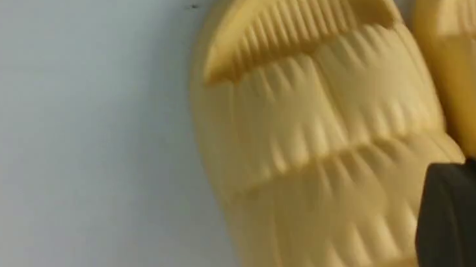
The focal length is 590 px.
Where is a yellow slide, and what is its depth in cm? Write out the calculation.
Location: (322, 138)
Opposite edges: (208, 175), (434, 91)
Size in the image = sqrt((434 - 208)^2 + (175 - 91)^2) = 241 px
Actual size: about 10.1 cm
Distance = focal length * actual size / size in the image = 590 * 10.1 / 241 = 24.7 cm
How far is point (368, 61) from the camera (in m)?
0.23
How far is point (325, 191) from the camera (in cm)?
21.8
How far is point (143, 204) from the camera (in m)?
0.28
